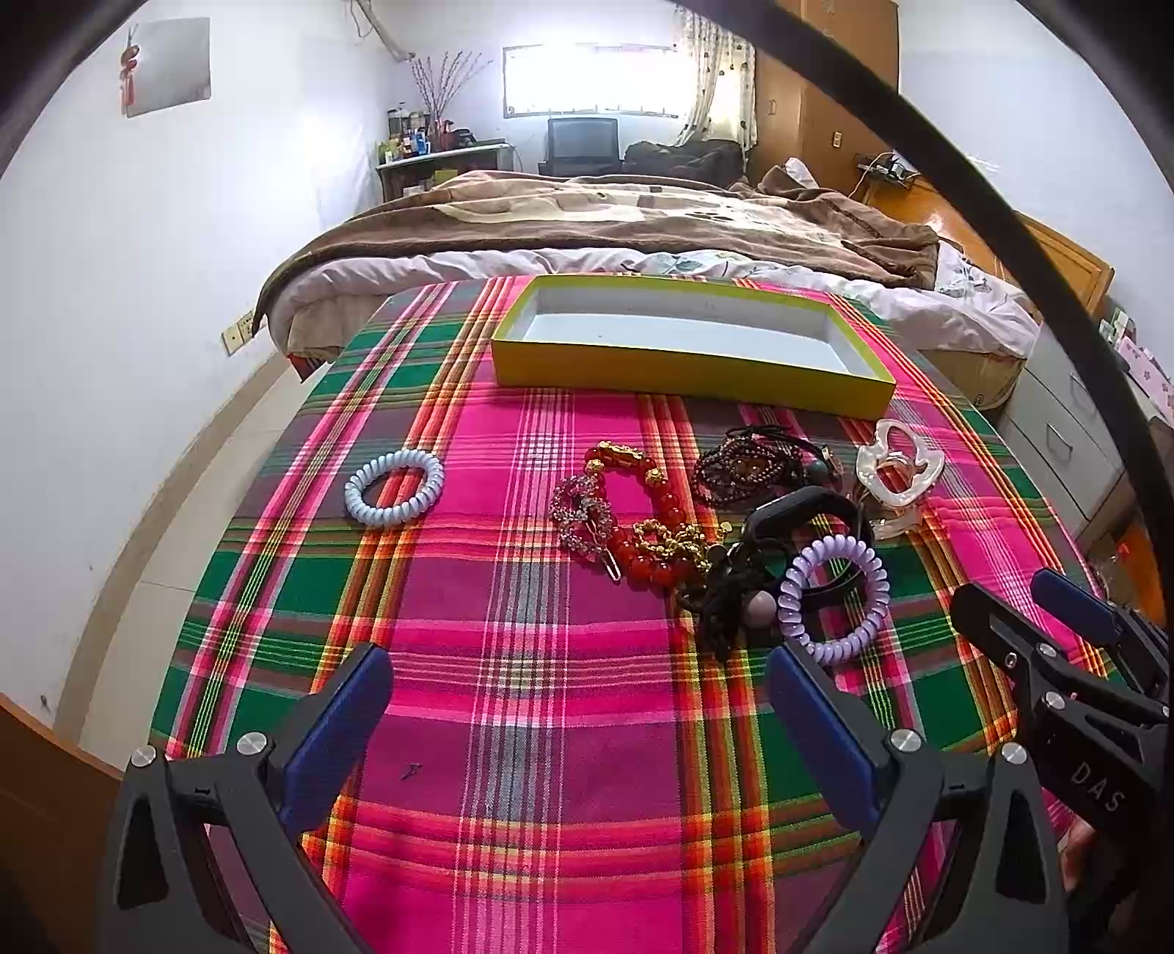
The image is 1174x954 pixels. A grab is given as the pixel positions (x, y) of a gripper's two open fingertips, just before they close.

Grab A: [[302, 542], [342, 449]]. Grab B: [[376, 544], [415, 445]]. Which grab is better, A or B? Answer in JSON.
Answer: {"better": "B", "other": "misses"}

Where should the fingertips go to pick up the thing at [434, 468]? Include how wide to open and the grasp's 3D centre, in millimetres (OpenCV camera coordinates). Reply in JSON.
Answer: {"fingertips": [[331, 518], [460, 462]], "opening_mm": 76, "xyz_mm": [-98, -12, 222]}

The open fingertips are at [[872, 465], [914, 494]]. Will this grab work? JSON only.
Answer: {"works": false, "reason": "too_narrow"}

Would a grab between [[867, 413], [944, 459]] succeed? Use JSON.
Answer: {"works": false, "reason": "misses"}

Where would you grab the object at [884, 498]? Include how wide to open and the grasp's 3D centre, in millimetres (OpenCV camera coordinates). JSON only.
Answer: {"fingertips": [[845, 449], [938, 512]], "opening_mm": 67, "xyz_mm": [173, -19, 208]}

